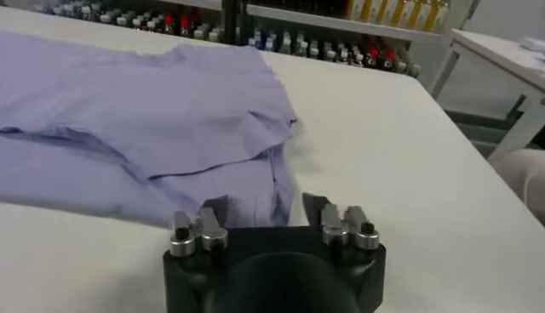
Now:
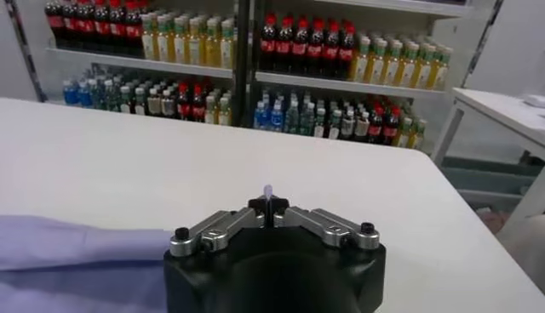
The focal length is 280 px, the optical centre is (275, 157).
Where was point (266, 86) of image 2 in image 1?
[257, 22]
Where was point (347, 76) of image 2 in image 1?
[343, 13]
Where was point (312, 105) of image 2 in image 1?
[305, 44]
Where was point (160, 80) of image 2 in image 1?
[144, 11]
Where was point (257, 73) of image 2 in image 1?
[248, 6]
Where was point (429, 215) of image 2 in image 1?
[414, 127]
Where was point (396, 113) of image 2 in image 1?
[390, 57]
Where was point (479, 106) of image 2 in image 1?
[475, 47]
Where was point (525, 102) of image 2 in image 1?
[522, 46]
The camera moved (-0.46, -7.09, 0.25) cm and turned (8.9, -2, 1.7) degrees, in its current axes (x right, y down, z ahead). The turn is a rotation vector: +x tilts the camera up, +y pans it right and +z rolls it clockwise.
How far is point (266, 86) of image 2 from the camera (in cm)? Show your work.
In image 1: (257, 22)
Lens distortion: small
Without the rotation = (257, 22) rotated by (-8.9, 2, -1.7) degrees = (264, 73)
Shift in y = 73 - 86 = -13 px
Pixels from centre = 73 - 157 = -84 px
Depth = (focal length * move down - pixels from centre * move ahead) / shift = (280 * (-7.09) - (-84) * 0.25) / (-13) = (-1985.2 - (-21)) / (-13) = -1964.2 / (-13) = 151.1 cm
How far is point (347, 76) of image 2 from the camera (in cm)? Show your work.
In image 1: (343, 13)
Lens distortion: small
Without the rotation = (343, 13) rotated by (-8.9, 2, -1.7) degrees = (345, 61)
Shift in y = 61 - 76 = -15 px
Pixels from centre = 61 - 157 = -96 px
Depth = (focal length * move down - pixels from centre * move ahead) / shift = (280 * (-7.09) - (-96) * 0.25) / (-15) = (-1985.2 - (-24)) / (-15) = -1961.2 / (-15) = 130.7 cm
